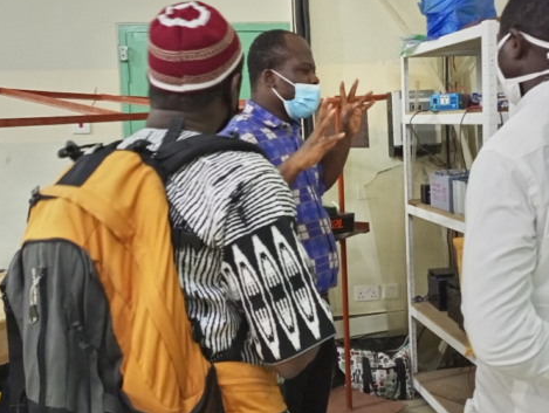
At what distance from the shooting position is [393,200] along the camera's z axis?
10.5 ft

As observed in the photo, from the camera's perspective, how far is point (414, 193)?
3200 millimetres

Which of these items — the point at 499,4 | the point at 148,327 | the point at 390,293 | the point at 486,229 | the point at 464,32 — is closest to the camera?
the point at 148,327

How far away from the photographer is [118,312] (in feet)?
2.44

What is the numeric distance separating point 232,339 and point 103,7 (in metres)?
2.53

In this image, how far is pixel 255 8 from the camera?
9.76 ft

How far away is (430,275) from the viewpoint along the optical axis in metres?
2.77

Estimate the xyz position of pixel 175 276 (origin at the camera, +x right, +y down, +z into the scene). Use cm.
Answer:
(-13, 9, 75)

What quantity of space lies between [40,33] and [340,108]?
1.89 meters

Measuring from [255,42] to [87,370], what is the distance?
1.35 metres

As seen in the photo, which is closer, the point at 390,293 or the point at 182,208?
the point at 182,208

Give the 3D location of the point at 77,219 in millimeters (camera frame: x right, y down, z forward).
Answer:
(-259, 16, 731)

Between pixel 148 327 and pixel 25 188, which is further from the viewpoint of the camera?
pixel 25 188

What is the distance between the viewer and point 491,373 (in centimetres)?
110

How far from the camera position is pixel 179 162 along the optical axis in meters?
0.77

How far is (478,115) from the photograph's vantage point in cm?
207

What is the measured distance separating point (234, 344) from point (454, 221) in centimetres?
165

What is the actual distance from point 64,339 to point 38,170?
2.42 metres

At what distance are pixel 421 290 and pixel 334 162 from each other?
161cm

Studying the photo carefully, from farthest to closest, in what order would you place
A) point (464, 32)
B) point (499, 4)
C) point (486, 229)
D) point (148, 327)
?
point (499, 4)
point (464, 32)
point (486, 229)
point (148, 327)

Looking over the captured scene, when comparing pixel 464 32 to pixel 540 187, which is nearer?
pixel 540 187

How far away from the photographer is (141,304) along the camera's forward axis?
74cm

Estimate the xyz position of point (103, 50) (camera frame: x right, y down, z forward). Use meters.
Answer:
(-0.91, -0.83, 2.87)
